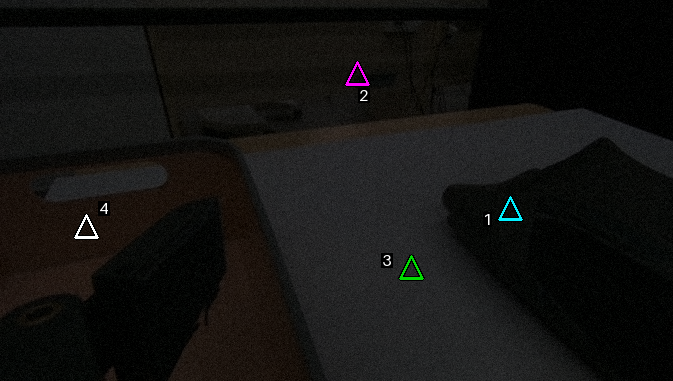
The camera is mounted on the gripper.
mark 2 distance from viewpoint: 155.0cm
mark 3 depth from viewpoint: 27.5cm
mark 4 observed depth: 25.7cm
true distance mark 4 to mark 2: 143.4cm
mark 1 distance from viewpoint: 26.9cm
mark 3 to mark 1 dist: 9.0cm
